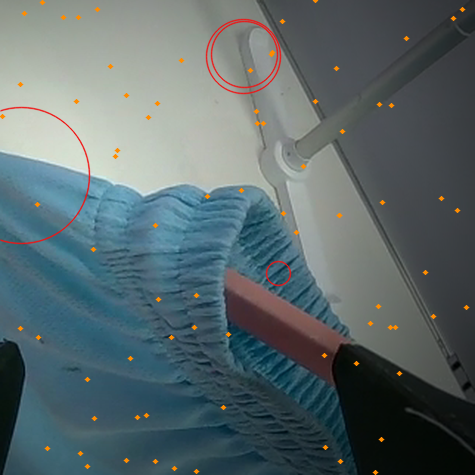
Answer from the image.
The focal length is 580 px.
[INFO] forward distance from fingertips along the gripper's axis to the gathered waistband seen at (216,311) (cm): 0.9
